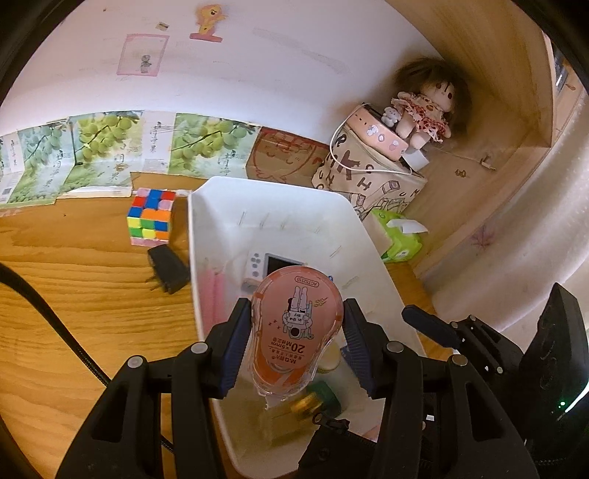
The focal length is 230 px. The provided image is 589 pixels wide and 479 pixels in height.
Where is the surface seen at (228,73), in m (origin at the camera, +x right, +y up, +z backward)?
(-0.105, 0.274, -0.270)

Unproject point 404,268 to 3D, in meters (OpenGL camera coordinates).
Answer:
(0.254, -0.051, -0.482)

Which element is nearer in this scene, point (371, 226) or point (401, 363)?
point (401, 363)

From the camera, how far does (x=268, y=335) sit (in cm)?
10.4

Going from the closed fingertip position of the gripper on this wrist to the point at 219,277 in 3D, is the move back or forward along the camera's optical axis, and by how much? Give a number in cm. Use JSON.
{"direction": "forward", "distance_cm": 12.7}

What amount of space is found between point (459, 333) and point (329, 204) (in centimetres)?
27.8

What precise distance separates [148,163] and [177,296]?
0.268 m

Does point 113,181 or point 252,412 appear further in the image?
point 113,181

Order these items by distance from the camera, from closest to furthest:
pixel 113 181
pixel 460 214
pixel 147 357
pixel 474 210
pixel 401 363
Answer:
pixel 401 363 < pixel 147 357 < pixel 113 181 < pixel 474 210 < pixel 460 214

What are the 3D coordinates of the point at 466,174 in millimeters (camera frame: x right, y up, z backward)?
(361, 150, -359)

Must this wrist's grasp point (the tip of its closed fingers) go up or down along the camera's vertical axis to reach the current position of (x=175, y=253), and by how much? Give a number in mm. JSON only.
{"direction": "up", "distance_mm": 26}

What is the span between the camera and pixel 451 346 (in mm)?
141

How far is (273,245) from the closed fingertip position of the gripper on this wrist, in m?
0.228

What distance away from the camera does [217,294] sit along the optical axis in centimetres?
24.5

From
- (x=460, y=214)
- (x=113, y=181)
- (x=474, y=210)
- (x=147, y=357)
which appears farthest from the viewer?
(x=460, y=214)

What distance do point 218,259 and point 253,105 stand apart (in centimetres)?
26.7

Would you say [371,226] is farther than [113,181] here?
Yes

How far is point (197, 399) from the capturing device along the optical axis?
0.050m

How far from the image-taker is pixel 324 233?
40.2 centimetres

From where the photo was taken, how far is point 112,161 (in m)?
0.298

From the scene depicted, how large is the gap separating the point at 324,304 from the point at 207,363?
0.062 m

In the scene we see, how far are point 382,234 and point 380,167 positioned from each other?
5.22 inches

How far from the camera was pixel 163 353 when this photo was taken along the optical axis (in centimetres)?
19.4

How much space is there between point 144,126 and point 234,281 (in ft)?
1.008

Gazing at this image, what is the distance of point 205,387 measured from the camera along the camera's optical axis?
6.1cm

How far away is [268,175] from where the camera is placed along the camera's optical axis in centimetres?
45.9

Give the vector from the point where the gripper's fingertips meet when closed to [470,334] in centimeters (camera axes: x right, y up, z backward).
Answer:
(14.7, -3.9, -0.6)
